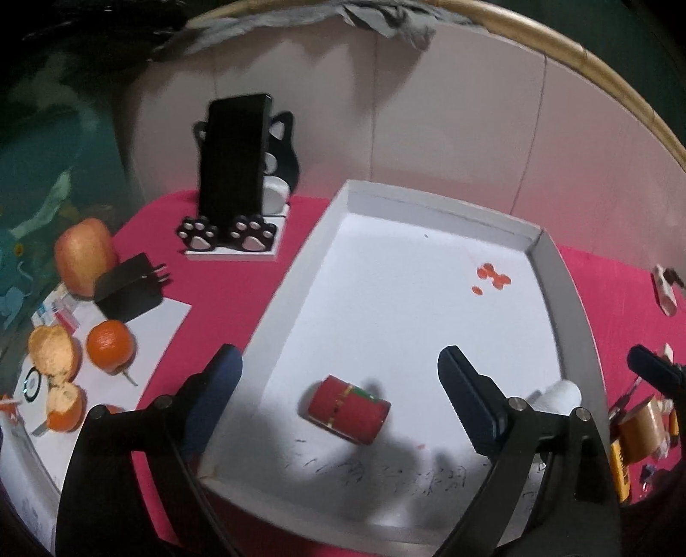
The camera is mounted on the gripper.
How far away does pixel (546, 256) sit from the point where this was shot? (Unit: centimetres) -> Approx. 23.4 centimetres
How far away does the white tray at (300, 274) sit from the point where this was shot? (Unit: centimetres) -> Approx. 20.1 centimetres
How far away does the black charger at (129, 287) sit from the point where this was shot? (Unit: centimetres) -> Approx. 17.5 centimetres
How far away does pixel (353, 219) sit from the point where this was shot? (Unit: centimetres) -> Approx. 30.2 centimetres
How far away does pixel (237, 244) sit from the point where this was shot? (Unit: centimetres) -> Approx. 23.9 centimetres
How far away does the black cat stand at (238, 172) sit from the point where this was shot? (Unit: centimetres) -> Approx. 23.2 centimetres
